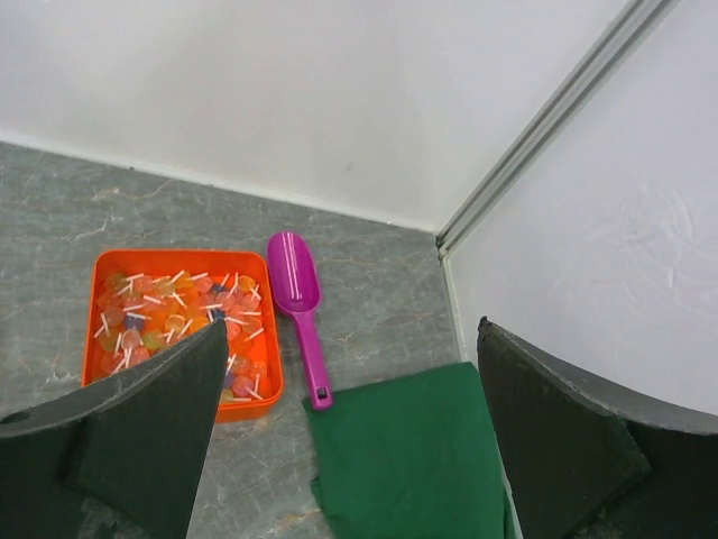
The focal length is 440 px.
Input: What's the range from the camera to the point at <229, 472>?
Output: About 44.5 cm
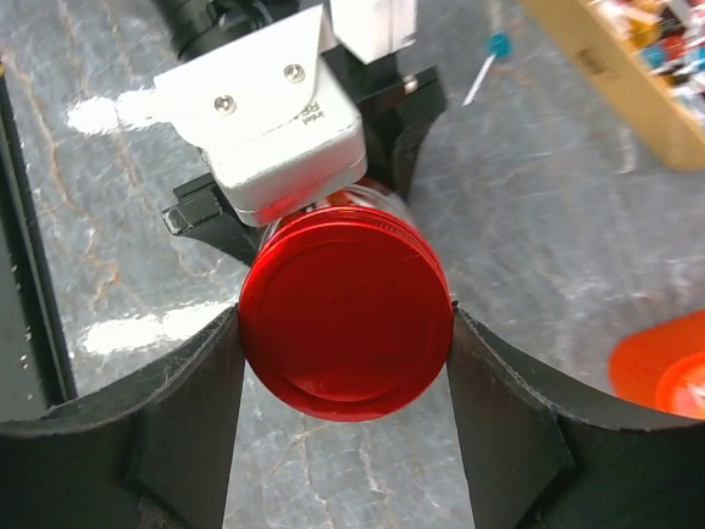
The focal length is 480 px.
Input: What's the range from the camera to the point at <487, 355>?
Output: About 10.6 cm
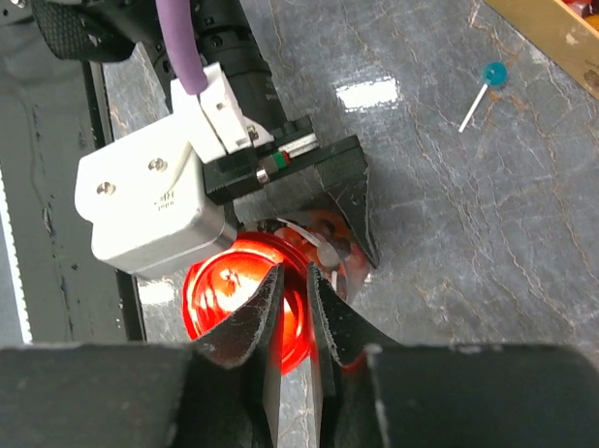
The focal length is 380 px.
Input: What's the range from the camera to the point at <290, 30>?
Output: About 27.5 cm
